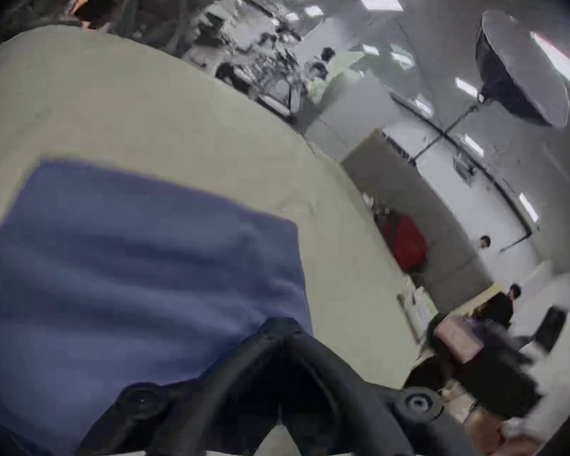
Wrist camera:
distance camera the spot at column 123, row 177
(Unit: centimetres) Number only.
14.1
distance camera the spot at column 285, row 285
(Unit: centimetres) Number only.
20.7
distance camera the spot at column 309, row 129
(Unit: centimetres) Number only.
299.9
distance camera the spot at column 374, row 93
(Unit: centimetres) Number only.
254.4
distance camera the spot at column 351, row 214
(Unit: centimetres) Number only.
65.0
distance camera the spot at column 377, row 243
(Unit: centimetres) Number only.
69.4
